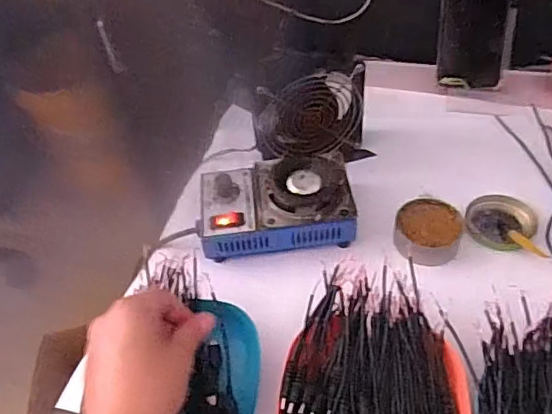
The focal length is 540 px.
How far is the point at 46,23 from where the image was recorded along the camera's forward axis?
1.039 meters

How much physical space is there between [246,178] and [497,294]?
0.857ft

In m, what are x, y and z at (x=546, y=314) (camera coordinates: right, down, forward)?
(0.212, 0.085, 0.422)

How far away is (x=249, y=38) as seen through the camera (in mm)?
727

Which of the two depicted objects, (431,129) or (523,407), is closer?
(523,407)

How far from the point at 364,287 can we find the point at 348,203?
96 millimetres

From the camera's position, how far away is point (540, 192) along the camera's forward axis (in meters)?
0.560

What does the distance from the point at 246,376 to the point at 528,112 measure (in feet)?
1.485

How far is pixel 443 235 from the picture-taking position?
0.502m

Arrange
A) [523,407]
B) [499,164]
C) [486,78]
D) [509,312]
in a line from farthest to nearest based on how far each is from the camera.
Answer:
[486,78] > [499,164] > [509,312] > [523,407]

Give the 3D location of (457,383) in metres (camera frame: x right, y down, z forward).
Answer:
(0.137, 0.133, 0.406)

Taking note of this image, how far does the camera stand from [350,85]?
0.578 m

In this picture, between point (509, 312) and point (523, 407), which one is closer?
point (523, 407)

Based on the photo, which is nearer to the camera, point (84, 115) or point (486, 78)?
point (486, 78)

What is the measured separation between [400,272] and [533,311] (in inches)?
4.21

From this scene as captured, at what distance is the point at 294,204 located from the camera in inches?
20.71

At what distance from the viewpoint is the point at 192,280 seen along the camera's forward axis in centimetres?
47.6

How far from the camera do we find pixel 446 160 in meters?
0.607

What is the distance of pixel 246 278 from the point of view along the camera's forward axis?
534 mm

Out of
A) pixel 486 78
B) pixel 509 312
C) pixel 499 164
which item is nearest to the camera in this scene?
pixel 509 312

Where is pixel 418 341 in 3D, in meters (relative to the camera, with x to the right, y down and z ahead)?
(0.114, 0.107, 0.427)

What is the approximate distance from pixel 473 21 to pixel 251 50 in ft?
0.935

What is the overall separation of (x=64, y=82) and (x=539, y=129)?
0.919m
